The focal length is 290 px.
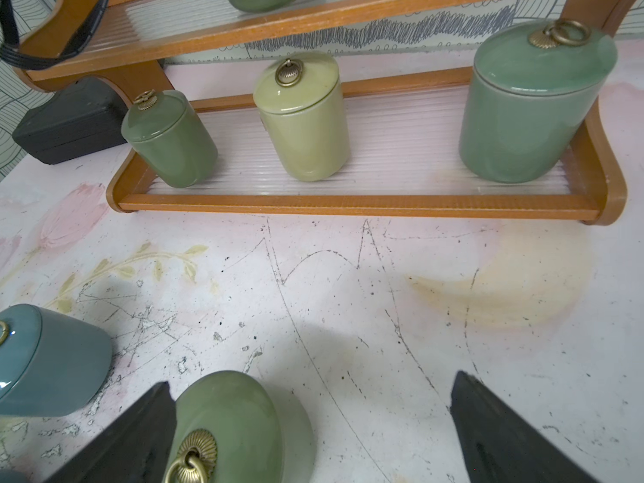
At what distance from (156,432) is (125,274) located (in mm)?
296

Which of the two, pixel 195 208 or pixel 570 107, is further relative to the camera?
pixel 195 208

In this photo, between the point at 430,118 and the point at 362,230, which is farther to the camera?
the point at 430,118

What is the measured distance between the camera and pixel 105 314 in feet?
0.999

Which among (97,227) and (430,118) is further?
(97,227)

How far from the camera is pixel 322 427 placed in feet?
0.703

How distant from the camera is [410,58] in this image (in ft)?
1.294

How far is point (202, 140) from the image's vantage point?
12.48 inches

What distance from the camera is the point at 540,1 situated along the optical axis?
13.49 inches

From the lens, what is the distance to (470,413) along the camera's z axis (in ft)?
0.289

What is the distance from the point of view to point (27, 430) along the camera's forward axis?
26.2cm

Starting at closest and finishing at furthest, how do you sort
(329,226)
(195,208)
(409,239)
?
(409,239)
(329,226)
(195,208)

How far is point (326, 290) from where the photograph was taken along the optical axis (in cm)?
26.2

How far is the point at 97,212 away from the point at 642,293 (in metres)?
0.568

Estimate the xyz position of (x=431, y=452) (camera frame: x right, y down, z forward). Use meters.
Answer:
(0.071, 0.127, 0.195)

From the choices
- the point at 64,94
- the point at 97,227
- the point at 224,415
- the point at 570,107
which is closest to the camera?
the point at 224,415

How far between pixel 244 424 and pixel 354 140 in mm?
283

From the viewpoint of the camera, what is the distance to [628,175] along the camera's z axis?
0.826 ft

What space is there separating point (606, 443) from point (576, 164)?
188 millimetres

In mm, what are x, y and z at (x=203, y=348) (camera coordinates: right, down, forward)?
(-108, 90, 263)

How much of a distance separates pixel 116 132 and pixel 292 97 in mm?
364

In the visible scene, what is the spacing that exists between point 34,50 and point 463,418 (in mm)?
413

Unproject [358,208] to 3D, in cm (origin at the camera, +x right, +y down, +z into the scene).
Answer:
(3.3, -2.9, 26.6)
